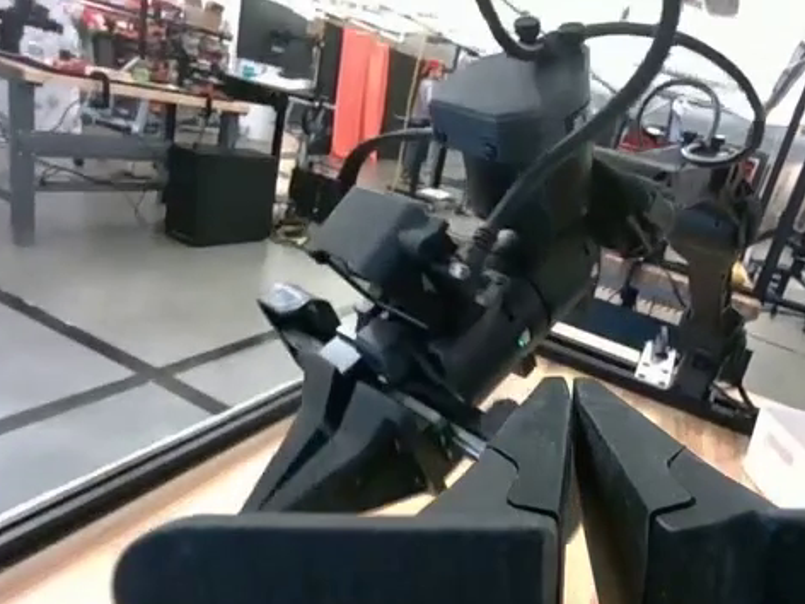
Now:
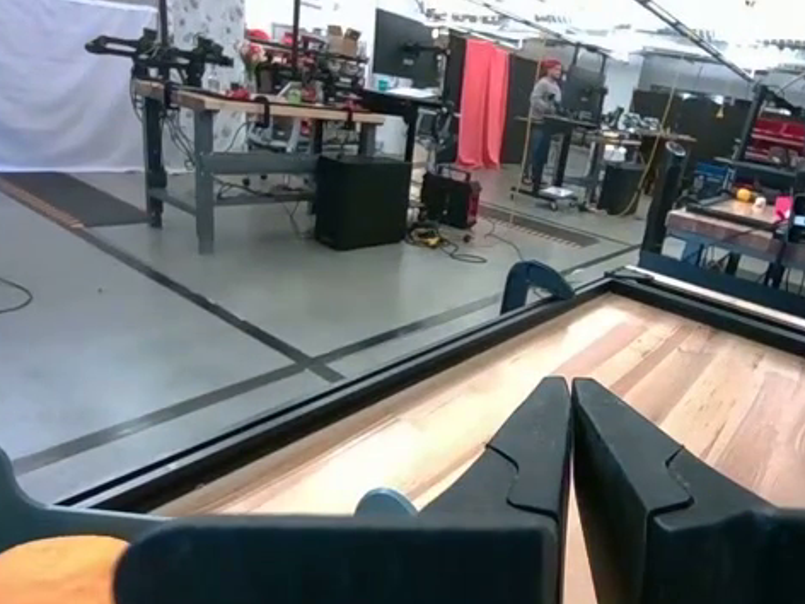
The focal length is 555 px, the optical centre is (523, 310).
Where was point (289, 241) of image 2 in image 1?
[131, 234]
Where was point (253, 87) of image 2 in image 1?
[88, 59]
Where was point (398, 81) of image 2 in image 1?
[265, 68]
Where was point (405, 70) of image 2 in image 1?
[273, 58]
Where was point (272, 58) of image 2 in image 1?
[114, 25]
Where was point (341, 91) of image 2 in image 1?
[199, 73]
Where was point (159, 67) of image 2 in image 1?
out of view
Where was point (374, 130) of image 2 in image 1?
[237, 119]
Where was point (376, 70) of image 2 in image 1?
[240, 54]
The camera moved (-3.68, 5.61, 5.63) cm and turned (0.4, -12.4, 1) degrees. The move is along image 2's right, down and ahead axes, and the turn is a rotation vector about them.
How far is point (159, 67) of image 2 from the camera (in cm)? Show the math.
Match in image 1: out of view, so can't triangulate
Estimated depth ≈ 305.2 cm
